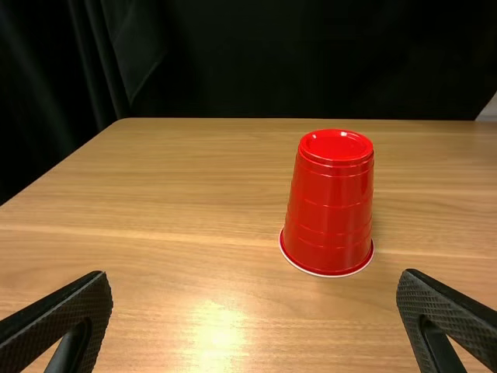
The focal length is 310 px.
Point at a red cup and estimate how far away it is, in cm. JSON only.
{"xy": [324, 237], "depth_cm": 25.7}
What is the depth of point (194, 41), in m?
0.607
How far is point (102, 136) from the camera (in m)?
0.581
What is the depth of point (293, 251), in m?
0.290
